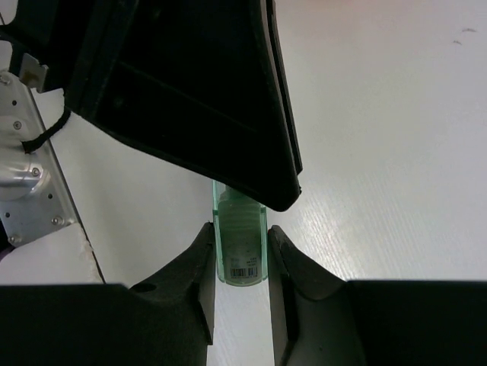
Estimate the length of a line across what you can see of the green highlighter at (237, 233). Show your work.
Real span ≈ 2.3 cm
Edge pixels: (215, 233), (266, 233)
Apparent span = 266 - 215 = 51 px
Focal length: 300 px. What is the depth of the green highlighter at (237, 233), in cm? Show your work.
Distance = focal length × real span / apparent span = 300 × 2.3 / 51 = 13.5 cm
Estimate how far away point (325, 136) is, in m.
0.325
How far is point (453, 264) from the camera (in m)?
0.314
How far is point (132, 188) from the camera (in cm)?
34.9
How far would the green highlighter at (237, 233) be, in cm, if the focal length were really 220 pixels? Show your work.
Distance = focal length × real span / apparent span = 220 × 2.3 / 51 = 9.9 cm
